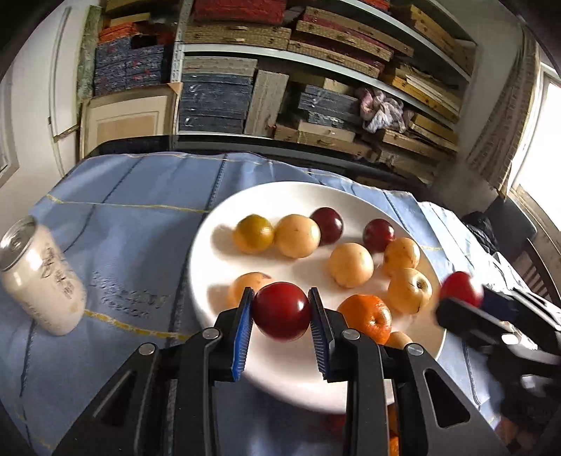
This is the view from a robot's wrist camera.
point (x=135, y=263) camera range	175 millimeters
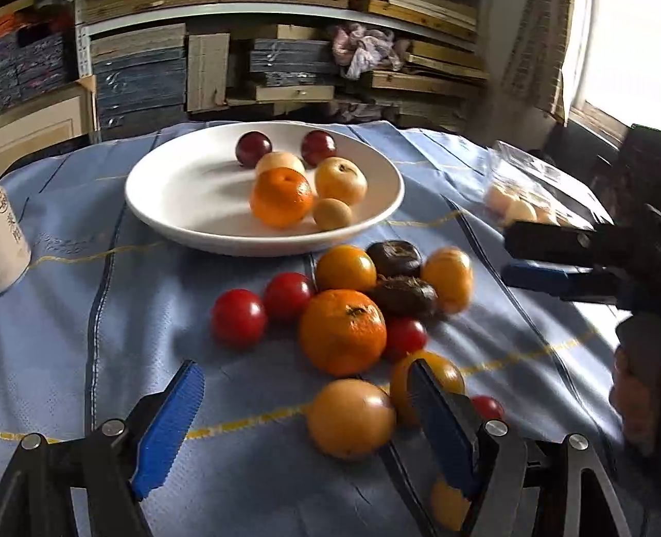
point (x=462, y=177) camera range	410 millimeters
